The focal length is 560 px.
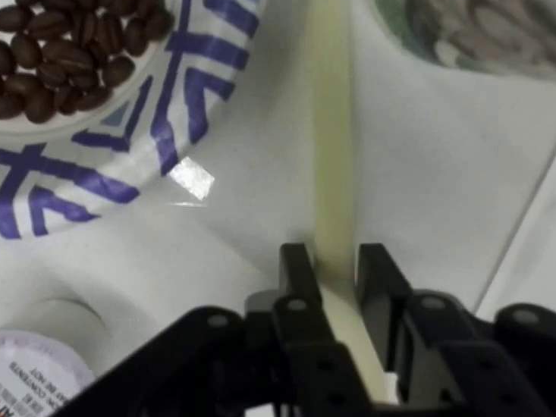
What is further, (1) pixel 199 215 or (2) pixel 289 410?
(1) pixel 199 215

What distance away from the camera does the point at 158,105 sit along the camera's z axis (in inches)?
5.74

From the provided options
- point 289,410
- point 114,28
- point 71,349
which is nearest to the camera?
point 289,410

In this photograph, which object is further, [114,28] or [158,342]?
[114,28]

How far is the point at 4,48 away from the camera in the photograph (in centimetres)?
16.3

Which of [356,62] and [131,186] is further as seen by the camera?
[356,62]

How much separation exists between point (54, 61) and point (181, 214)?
0.06 m

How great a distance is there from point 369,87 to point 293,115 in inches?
0.99

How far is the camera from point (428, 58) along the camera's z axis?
0.547 feet

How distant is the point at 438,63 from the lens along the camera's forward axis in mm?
163

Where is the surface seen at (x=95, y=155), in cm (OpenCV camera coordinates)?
(-5.0, -1.4, 14.9)

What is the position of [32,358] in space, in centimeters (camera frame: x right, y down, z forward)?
(-6.3, 3.8, 13.8)

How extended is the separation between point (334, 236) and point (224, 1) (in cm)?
8.2

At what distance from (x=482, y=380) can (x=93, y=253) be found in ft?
0.42

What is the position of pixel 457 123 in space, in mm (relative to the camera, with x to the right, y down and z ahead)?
(56, -27, 182)

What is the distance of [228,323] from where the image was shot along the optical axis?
0.12 m

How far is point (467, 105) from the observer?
181mm

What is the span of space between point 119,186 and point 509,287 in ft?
0.44

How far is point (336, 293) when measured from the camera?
0.18 meters

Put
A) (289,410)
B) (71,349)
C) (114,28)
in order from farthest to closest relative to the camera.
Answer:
(114,28) > (71,349) > (289,410)

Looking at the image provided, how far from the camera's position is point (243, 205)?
0.18 m

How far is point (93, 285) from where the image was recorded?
0.602 feet

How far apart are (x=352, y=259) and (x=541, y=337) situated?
0.243ft
